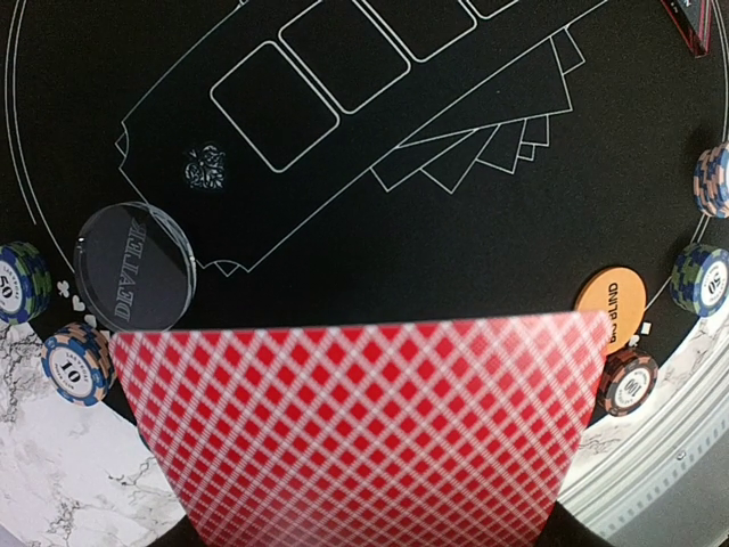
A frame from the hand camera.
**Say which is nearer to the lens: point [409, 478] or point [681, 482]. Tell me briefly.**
Point [409, 478], by the look of it.

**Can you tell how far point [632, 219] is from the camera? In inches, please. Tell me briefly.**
6 inches or so.

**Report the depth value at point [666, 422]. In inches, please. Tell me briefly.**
Approximately 8 inches.

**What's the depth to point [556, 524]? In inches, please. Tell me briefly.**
Depth: 2 inches.

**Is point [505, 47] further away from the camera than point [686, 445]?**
no

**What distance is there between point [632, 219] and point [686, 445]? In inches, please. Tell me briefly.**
approx 9 inches

